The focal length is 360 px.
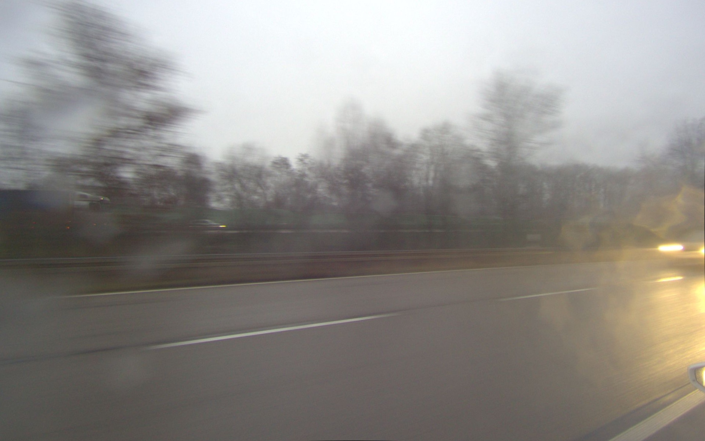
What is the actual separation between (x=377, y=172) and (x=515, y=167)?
8772mm

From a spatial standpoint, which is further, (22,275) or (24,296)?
(22,275)

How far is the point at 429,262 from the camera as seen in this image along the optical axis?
12.8 meters

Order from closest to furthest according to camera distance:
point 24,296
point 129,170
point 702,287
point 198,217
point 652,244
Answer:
point 24,296, point 702,287, point 129,170, point 652,244, point 198,217

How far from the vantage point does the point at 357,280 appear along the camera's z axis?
361 inches

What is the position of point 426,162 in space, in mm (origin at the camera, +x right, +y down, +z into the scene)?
(6551, -5327, 33237)

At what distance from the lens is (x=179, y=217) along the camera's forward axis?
1500cm

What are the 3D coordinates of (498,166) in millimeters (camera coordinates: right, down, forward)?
(7940, -3030, 20016)

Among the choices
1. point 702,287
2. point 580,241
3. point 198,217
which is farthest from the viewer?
point 198,217

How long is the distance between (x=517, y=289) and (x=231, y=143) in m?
25.4

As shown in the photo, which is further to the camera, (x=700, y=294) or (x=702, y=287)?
(x=702, y=287)

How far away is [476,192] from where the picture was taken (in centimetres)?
2049

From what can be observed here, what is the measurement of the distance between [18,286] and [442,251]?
1164 centimetres

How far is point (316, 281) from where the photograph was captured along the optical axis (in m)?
9.40

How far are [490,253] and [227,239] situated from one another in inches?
976

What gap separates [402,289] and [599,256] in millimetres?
13607

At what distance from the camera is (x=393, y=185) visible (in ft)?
83.8

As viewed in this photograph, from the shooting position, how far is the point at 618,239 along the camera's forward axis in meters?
19.1

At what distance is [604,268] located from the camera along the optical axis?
41.8 feet

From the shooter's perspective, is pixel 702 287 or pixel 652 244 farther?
pixel 652 244

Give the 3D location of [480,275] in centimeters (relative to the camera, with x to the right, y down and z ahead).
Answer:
(352, 142, 1016)

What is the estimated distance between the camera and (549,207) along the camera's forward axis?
1308 inches

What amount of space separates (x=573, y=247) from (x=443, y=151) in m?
18.3
